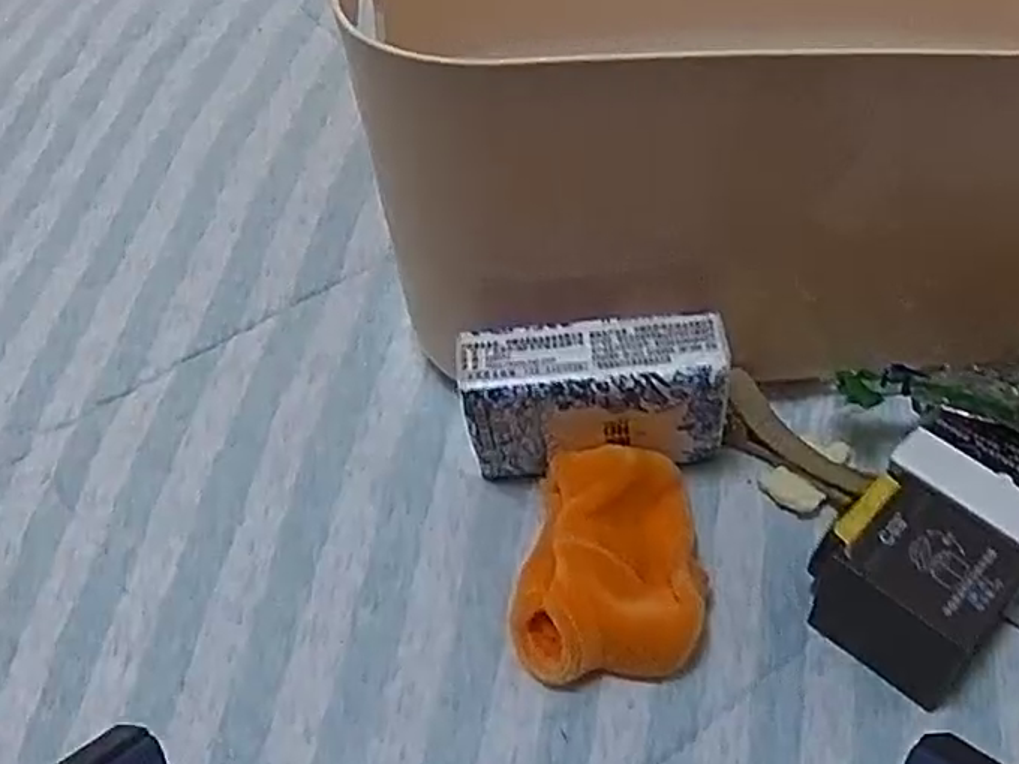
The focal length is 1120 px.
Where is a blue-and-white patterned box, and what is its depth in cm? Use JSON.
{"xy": [595, 393], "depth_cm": 26.5}
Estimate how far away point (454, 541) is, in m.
0.285
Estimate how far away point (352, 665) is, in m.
0.264
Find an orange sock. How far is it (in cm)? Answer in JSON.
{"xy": [612, 567], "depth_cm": 26.0}
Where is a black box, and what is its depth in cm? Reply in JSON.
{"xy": [920, 583], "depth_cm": 24.3}
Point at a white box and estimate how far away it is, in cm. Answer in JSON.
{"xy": [1007, 514], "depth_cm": 25.2}
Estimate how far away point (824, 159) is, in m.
0.242
